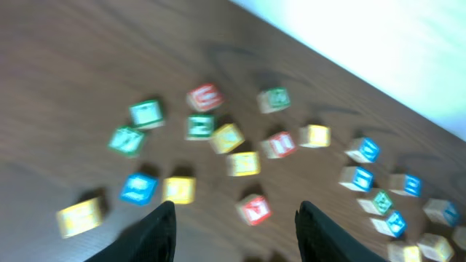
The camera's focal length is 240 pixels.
Query: in this photo, which way does the acorn cube at (362, 152) have to slide to end up at the blue-framed cube at (138, 190): right or left?
Result: left
Query: Moving left or right — which one takes the gripper toward the pale-yellow-topped wooden cube at (243, 161)?
Result: right
